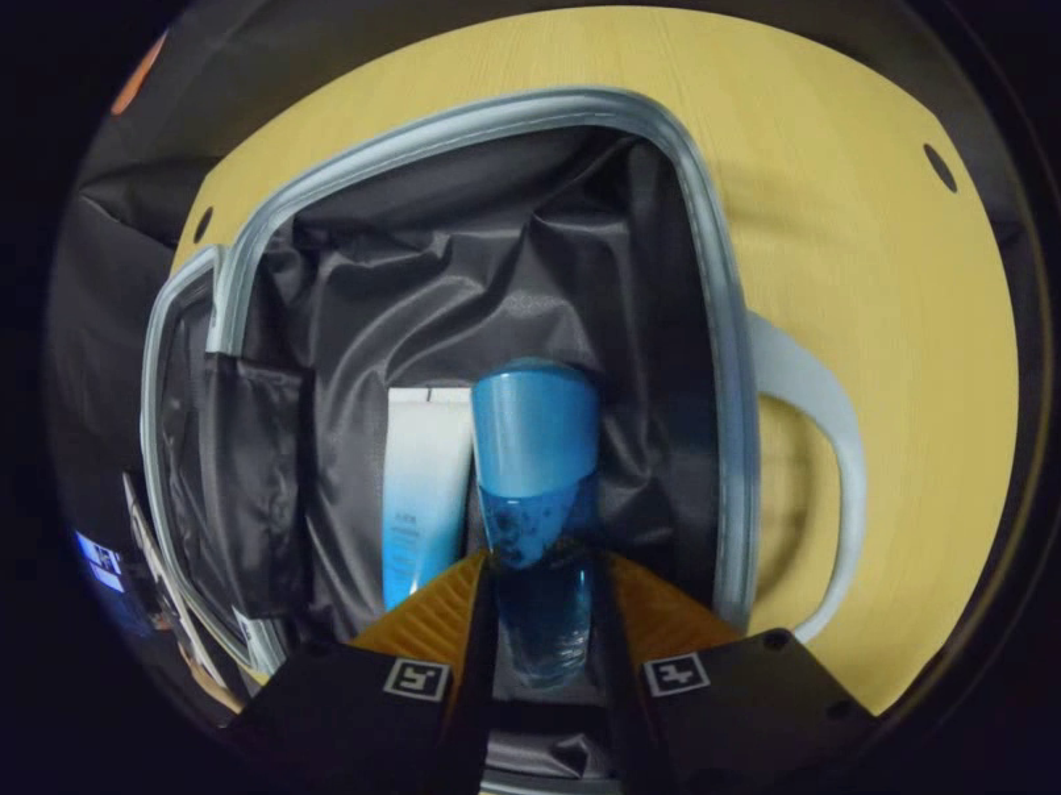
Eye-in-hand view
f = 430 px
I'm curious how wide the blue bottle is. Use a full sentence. The blue bottle is approximately 1.3 in in width.
